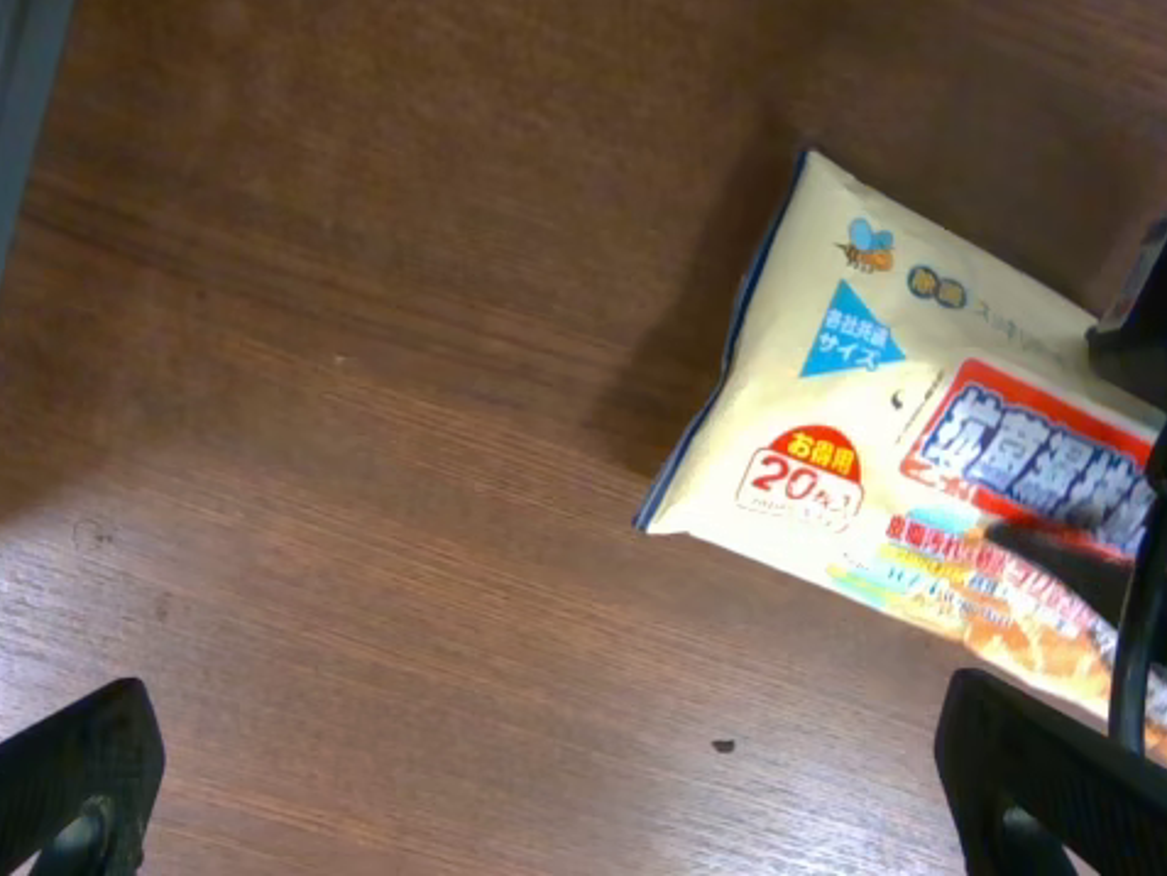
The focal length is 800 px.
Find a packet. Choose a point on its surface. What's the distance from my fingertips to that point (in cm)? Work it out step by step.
Where the fingertips would meet: at (545, 719), depth ≈ 9.5 cm
Packet: at (913, 419), depth ≈ 25.5 cm
Ahead = object depth − fingertip depth = 25.5 − 9.5 = 16.0 cm
Right of the fingertips ≈ 11.7 cm
Down from the fingertips ≈ -3.9 cm
Distance = √(ahead² + right² + down²) = √(16.0² + 11.7² + (-3.9)²) = 20.2 cm
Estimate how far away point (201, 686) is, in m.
0.287
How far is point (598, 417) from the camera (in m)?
0.281
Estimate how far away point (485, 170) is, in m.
0.271
